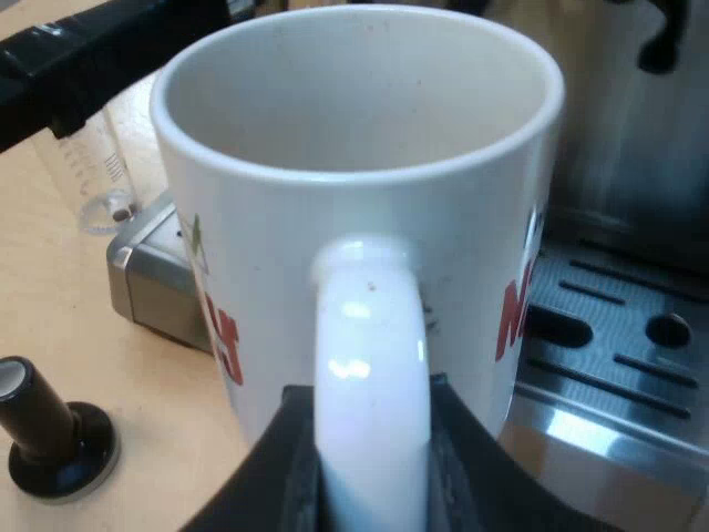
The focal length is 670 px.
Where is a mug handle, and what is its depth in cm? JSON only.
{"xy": [372, 399], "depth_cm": 9.1}
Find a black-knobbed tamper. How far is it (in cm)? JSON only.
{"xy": [64, 448], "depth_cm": 31.4}
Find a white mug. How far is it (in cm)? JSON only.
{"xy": [356, 150], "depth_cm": 18.7}
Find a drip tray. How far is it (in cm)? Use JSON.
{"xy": [609, 420], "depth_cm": 26.5}
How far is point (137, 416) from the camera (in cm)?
34.8
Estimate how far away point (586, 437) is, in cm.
26.4
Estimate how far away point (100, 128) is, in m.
0.399
